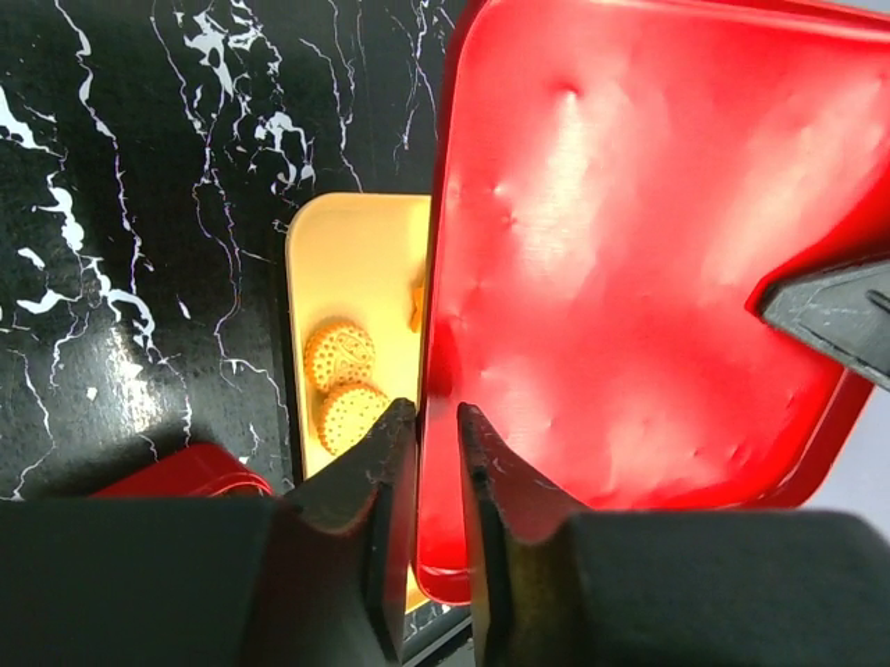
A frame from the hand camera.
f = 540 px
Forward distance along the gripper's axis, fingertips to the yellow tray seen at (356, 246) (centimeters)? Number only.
19.0
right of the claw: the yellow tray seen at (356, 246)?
no
